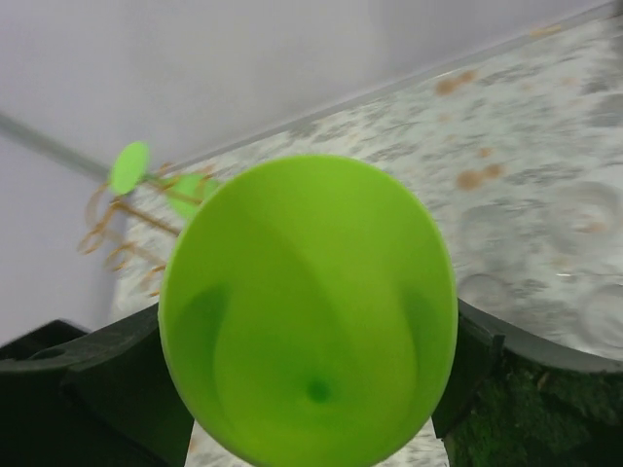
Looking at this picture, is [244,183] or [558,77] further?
[558,77]

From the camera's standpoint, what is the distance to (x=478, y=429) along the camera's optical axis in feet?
0.287

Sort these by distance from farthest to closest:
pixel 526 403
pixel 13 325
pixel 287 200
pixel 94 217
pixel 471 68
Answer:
pixel 94 217
pixel 13 325
pixel 471 68
pixel 287 200
pixel 526 403

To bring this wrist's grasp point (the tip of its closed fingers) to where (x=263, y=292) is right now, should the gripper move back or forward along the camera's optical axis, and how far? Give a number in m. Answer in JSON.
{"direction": "back", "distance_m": 0.019}

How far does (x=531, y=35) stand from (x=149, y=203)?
941 mm

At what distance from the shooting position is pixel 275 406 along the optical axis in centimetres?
12.0

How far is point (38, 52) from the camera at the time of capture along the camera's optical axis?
2.238ft

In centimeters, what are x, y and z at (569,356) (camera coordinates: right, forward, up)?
(4.9, 7.3, -2.3)

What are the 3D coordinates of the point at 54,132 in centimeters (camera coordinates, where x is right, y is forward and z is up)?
(-61.6, 89.0, 24.8)

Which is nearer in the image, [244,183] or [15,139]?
[244,183]

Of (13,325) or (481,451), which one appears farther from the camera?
(13,325)

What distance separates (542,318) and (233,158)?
718 mm

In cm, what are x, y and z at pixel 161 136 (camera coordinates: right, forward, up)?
(-37.2, 91.7, 24.5)

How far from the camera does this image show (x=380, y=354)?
12.4 centimetres

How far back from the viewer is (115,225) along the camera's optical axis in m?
1.046

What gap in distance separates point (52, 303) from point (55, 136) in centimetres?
39.5

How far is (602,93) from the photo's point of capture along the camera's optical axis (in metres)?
0.573

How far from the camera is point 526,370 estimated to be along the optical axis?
67 millimetres

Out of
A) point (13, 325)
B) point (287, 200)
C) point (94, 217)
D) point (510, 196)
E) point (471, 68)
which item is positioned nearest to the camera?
point (287, 200)

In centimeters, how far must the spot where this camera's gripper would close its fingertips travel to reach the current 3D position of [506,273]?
49.4

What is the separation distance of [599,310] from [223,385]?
545 millimetres

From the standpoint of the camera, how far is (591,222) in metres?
0.524

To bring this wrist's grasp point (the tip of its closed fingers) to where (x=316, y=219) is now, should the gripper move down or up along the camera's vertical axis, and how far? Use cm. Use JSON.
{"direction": "up", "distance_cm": 2.5}

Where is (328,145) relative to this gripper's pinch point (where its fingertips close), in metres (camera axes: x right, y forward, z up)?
(0.029, 0.645, 0.211)

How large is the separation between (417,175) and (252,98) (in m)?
0.389

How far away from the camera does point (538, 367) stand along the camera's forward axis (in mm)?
64

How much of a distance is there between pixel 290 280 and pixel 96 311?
99.9 centimetres
